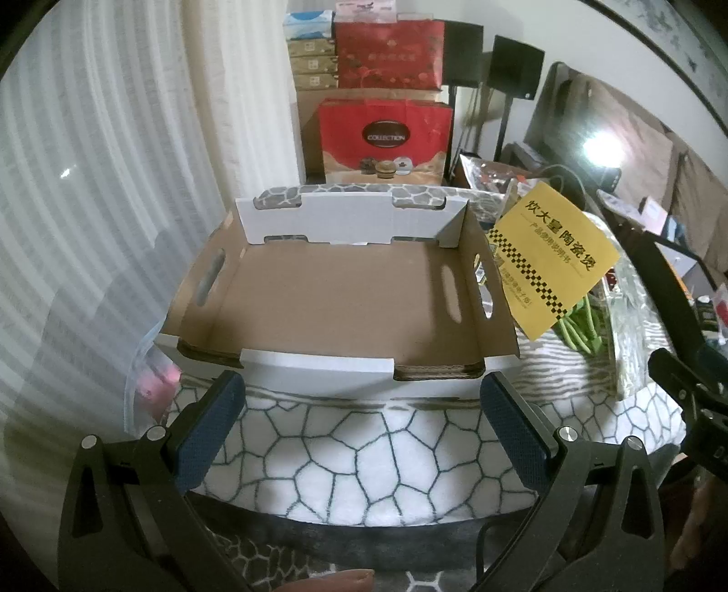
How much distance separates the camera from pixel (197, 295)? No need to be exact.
The depth is 23 centimetres.
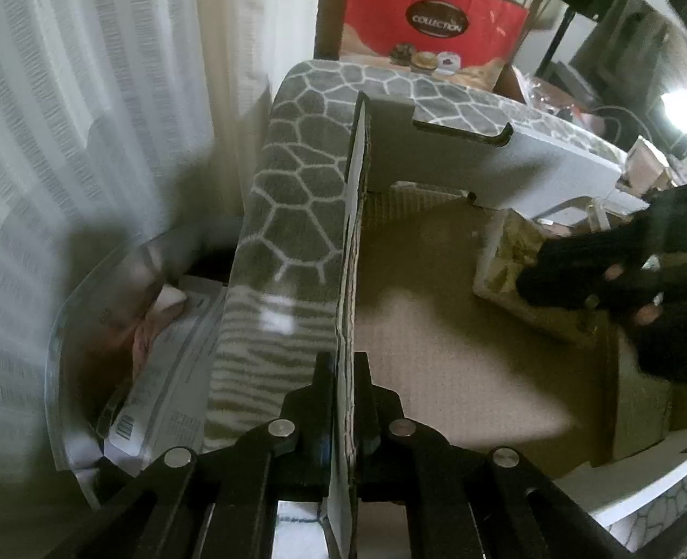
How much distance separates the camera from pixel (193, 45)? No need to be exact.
The depth is 22 centimetres.
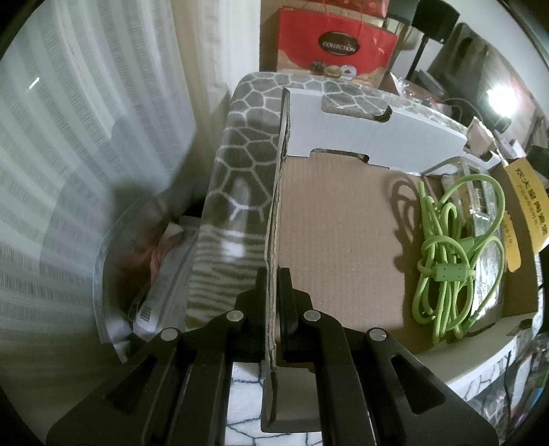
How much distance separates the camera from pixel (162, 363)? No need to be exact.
The depth is 5 centimetres.
